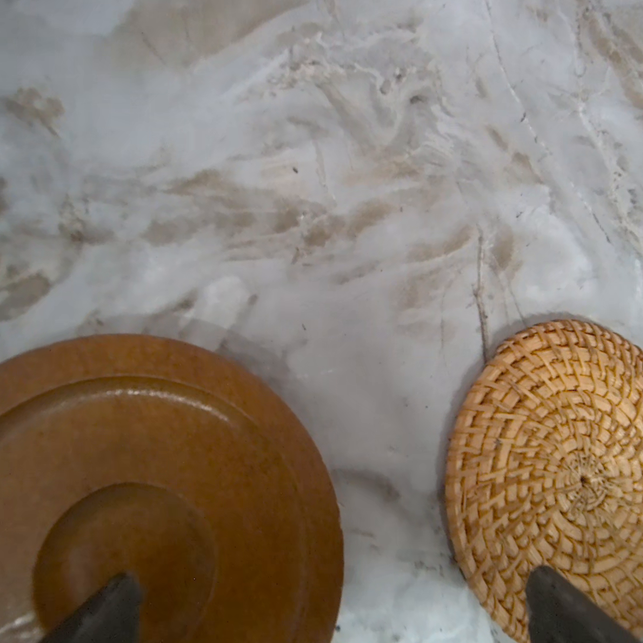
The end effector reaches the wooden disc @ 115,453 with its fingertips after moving 5 centimeters left, 2 centimeters up and 2 centimeters forward.
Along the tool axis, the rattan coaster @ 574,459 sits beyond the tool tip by 4 centimeters.
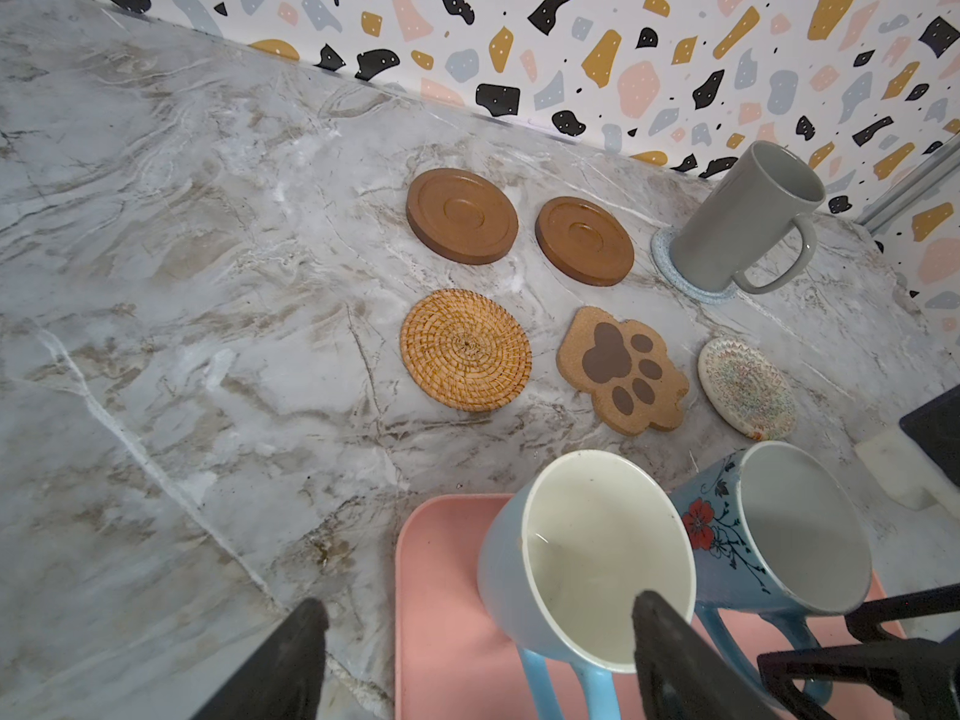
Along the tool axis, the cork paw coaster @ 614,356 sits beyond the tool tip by 27 centimeters.
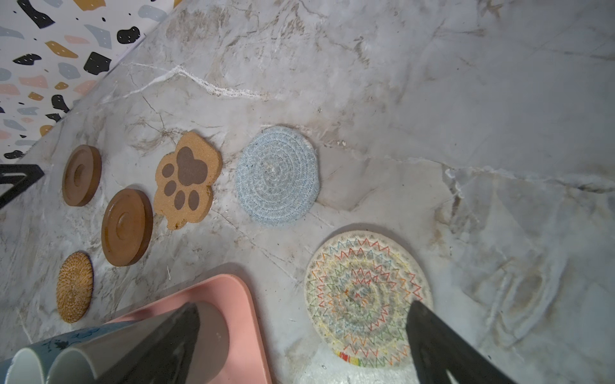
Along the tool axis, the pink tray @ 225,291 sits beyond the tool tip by 11 centimeters.
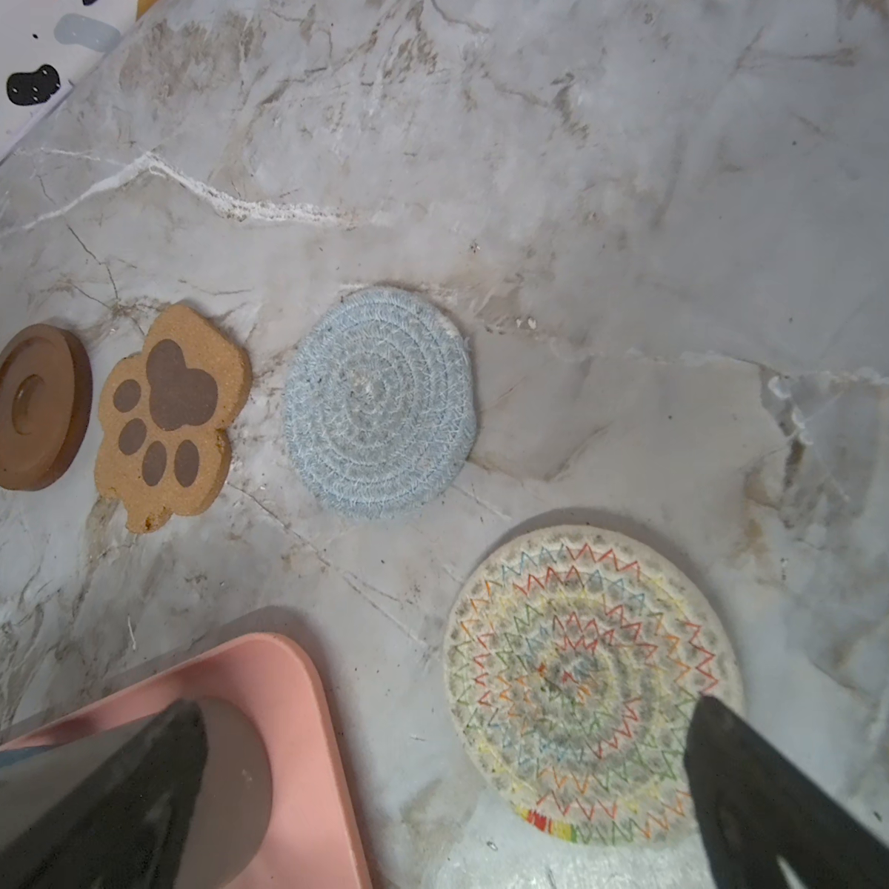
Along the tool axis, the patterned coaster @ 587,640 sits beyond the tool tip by 7 centimeters.
